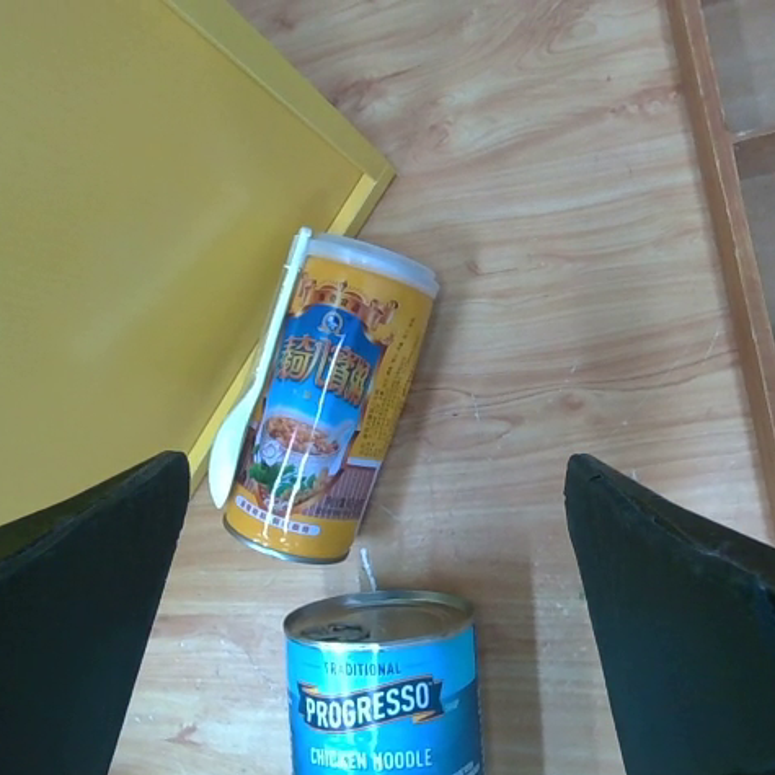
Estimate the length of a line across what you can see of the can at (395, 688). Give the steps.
Physical span ≈ 7.7 cm
Edges: (290, 695), (477, 684)
Apparent span = √((477 − 290)² + (695 − 684)²) = 187 px
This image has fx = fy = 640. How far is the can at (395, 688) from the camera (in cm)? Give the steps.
Distance = focal length × physical span / apparent span = 640 × 7.7 / 187 = 26.4 cm
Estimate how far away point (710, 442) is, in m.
0.276
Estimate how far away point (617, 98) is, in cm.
30.0
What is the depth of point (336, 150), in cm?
30.1
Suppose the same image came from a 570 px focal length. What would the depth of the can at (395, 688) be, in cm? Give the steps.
Distance = focal length × physical span / apparent span = 570 × 7.7 / 187 = 23.5 cm
